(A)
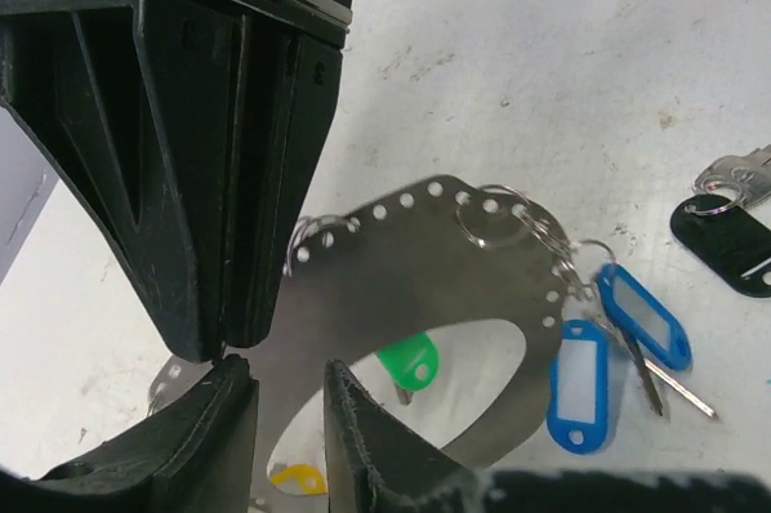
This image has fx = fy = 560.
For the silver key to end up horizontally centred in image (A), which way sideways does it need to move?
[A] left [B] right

A

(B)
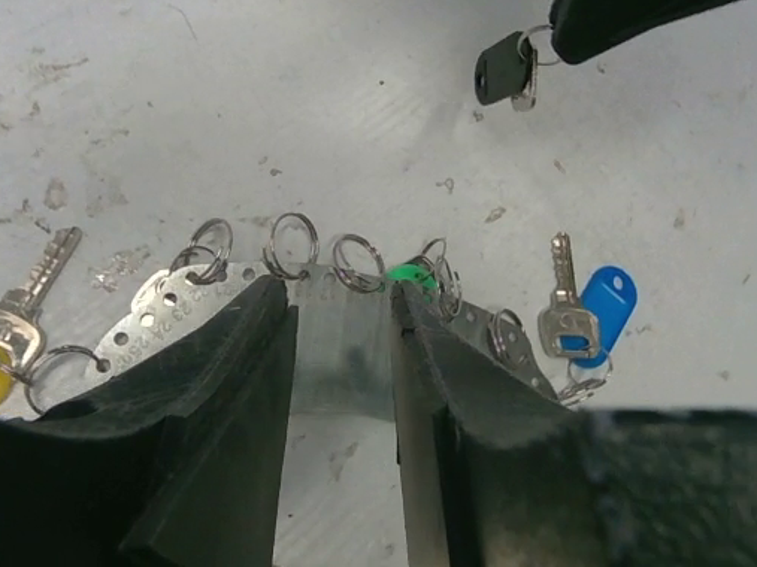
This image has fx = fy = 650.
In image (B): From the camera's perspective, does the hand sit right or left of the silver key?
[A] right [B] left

B

